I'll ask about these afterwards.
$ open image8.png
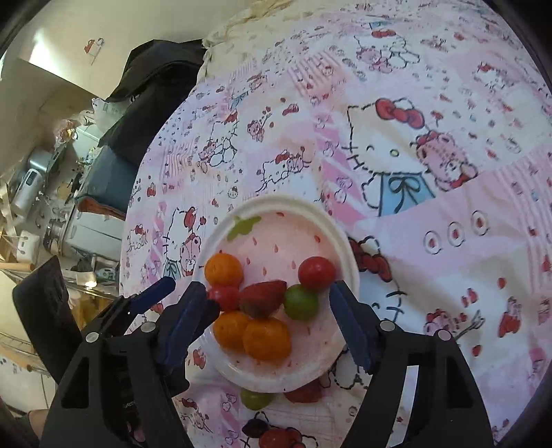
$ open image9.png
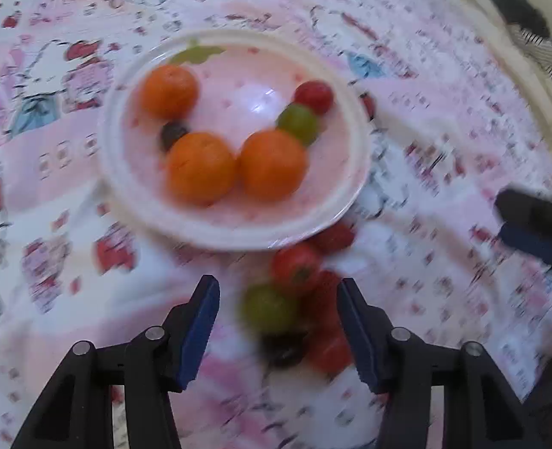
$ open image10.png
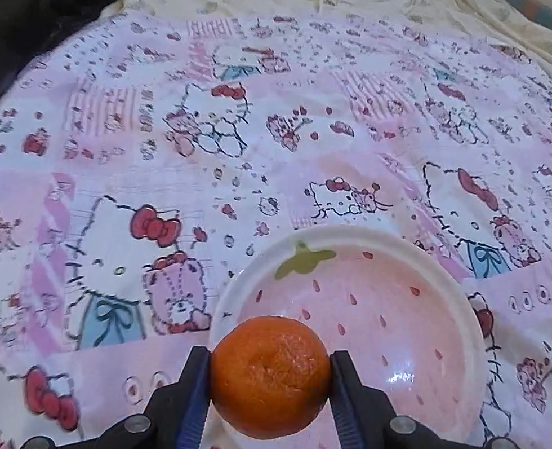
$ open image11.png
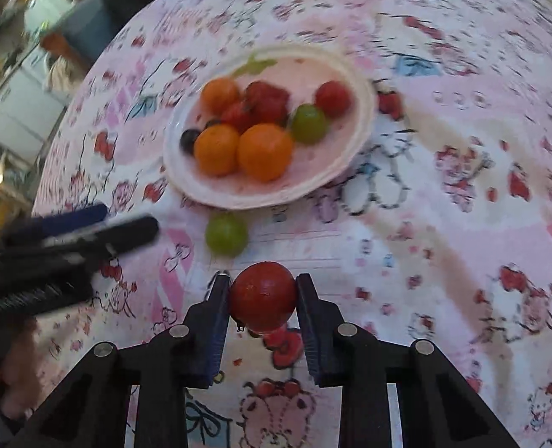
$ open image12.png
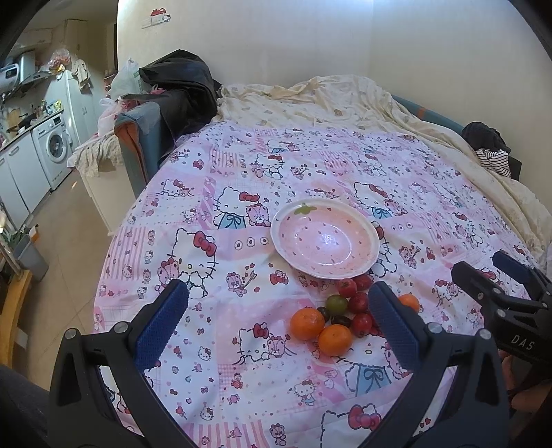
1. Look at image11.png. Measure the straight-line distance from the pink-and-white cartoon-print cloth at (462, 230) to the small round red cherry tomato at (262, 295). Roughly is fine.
Straight line: 5in.
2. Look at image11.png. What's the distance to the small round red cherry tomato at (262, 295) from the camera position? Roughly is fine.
Around 4in.
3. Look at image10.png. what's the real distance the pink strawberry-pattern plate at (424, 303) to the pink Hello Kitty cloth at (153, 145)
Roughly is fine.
approx 11in
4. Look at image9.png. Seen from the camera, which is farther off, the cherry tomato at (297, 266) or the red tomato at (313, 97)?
It would be the red tomato.
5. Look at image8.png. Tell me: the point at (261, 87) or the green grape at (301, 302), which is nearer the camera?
The green grape at (301, 302) sits closer.
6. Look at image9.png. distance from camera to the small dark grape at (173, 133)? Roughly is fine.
Depth: 6in.
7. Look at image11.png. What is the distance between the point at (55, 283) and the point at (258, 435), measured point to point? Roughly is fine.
The distance is about 6in.
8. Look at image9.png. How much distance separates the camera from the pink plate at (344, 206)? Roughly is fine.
Somewhere near 6in.
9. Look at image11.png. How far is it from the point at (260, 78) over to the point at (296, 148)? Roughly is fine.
Estimated: 4in.
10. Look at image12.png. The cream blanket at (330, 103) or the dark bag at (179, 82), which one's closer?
That would be the dark bag.
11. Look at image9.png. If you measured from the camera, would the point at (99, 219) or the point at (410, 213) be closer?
Going with the point at (99, 219).
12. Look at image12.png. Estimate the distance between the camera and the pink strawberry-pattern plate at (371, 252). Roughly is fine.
Around 14in.
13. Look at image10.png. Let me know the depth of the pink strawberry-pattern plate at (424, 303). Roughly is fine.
Estimated at 10in.
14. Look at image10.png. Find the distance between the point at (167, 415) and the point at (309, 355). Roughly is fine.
Roughly 2in in a straight line.
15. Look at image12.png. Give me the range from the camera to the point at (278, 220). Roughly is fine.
About 15in from the camera.
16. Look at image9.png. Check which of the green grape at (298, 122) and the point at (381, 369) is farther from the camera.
The green grape at (298, 122) is farther.
